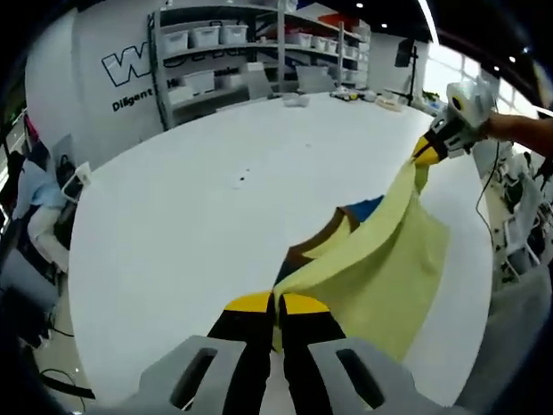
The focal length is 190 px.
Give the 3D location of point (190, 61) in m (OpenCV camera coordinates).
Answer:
(-1.095, -1.836, 1.671)

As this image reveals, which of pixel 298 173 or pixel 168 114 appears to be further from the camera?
pixel 168 114

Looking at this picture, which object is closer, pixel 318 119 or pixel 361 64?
pixel 318 119

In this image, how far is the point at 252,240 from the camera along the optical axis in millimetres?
281

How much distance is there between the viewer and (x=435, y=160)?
0.713 ft

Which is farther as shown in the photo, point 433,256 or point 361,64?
point 361,64

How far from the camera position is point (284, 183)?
1.262 feet

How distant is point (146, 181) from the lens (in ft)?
1.358

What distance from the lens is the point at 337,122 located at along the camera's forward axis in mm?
682

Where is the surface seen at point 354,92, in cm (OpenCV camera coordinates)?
(53.8, -79.7, 104.9)

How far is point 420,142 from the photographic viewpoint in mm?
237

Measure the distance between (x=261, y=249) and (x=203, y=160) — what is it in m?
0.320

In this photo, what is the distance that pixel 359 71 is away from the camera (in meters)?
3.359

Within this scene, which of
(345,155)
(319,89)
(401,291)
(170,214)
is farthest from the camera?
(319,89)

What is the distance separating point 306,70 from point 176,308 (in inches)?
110.40

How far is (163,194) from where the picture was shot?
1.214 ft

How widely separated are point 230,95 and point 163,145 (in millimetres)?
2092

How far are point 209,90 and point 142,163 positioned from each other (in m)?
1.837

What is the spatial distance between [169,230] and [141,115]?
7.453ft

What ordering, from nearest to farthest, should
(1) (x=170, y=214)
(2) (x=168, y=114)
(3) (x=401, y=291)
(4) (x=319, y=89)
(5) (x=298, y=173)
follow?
(3) (x=401, y=291) < (1) (x=170, y=214) < (5) (x=298, y=173) < (4) (x=319, y=89) < (2) (x=168, y=114)

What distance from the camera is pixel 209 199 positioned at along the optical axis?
35.1 cm

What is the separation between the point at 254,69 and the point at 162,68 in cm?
112.0

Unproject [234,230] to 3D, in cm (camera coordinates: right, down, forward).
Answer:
(-6.7, 3.6, 29.8)
